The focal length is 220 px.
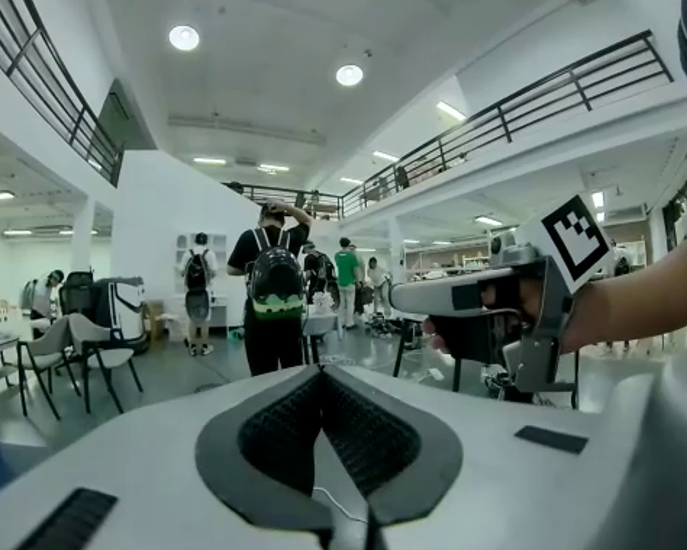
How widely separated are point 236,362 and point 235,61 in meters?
6.723

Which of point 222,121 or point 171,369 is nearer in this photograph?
point 171,369

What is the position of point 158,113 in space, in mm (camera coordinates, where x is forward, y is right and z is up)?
(4253, -5457, 4808)

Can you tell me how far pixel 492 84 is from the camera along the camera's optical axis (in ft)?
10.067

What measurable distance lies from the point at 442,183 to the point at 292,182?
24.840ft

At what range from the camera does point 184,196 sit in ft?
12.468

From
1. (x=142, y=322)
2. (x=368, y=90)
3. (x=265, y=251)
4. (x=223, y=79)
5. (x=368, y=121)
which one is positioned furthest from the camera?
(x=368, y=121)

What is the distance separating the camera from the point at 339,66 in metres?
4.307

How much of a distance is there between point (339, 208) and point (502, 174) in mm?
5627

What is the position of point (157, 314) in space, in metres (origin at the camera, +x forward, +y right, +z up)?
(3.154, -3.314, -0.768)

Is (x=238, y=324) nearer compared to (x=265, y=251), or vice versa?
(x=265, y=251)

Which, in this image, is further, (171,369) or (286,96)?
(286,96)

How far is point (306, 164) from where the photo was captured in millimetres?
9188

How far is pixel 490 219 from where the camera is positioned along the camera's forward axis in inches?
215.14

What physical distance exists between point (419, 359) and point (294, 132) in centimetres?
803.4

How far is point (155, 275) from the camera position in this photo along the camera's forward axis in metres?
3.477

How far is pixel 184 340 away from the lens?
3.372 meters

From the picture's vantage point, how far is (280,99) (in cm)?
530.9

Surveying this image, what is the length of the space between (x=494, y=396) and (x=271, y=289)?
2.159 m

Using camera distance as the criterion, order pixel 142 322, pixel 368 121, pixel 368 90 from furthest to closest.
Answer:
pixel 368 121
pixel 368 90
pixel 142 322

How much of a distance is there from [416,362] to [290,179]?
942.7 centimetres

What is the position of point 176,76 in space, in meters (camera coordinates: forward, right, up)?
(3.444, -4.256, 5.176)

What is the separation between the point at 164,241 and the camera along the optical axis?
3.572 metres
